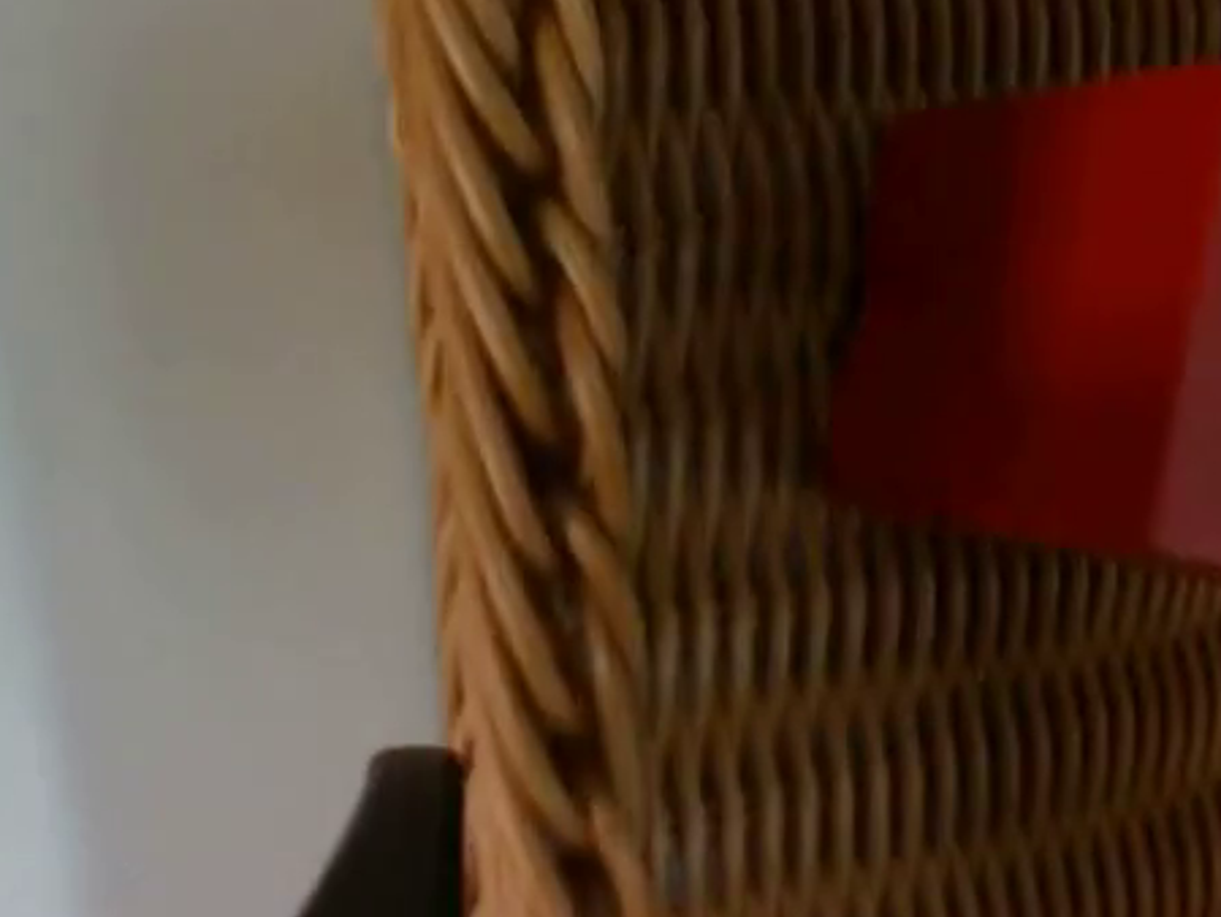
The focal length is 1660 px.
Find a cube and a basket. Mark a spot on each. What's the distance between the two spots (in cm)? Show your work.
Cube: pixel (1059, 367), depth ≈ 17.1 cm
Basket: pixel (671, 1), depth ≈ 18.8 cm
Difference across the image ≈ 5.6 cm
Depth difference = 18.8 − 17.1 = 1.7 cm
Straight-line distance = √(difference across the image² + depth difference²) = √(5.6² + 1.7²) = 5.9 cm
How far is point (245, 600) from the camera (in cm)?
19.0
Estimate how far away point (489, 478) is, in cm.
13.3
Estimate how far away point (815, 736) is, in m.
0.20
